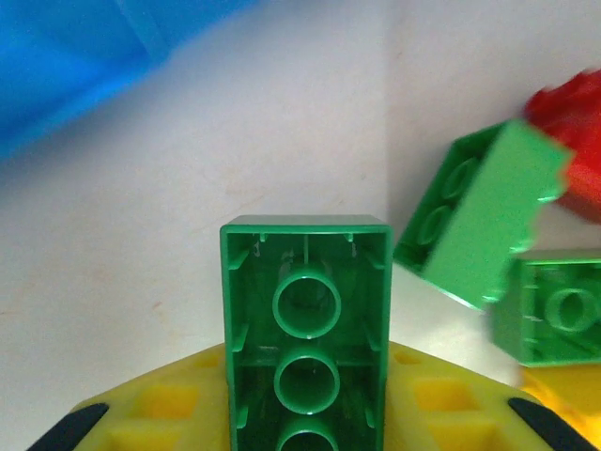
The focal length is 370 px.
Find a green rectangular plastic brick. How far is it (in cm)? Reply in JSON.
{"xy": [295, 394], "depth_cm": 7.7}
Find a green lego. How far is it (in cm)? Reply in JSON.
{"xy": [546, 319], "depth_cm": 11.0}
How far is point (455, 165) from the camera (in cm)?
11.9
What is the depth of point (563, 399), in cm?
11.0
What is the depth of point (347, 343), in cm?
8.4
